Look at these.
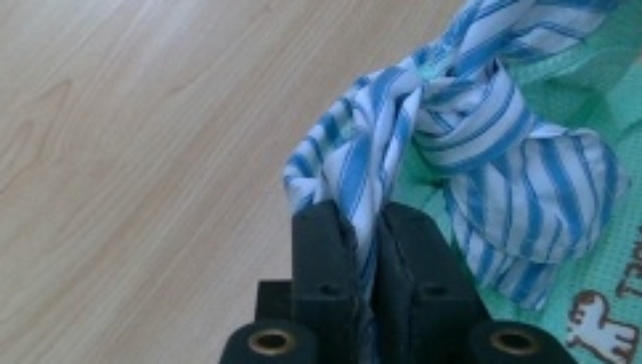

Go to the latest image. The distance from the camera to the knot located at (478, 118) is 10.5 centimeters.
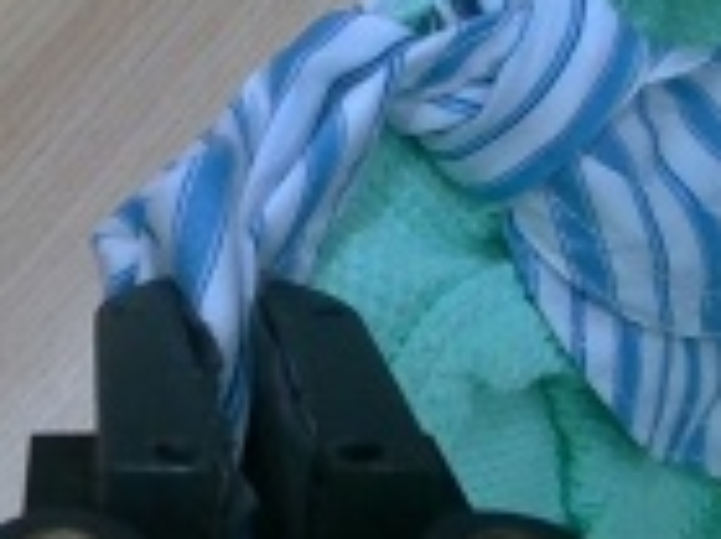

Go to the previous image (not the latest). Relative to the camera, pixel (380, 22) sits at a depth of 25.3 centimeters.
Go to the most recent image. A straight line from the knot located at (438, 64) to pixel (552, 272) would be 3.1 centimeters long.
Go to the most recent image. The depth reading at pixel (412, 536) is 7.6 centimeters.
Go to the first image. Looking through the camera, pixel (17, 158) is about 24.3 centimeters away.
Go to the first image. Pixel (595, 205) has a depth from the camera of 12.4 centimeters.
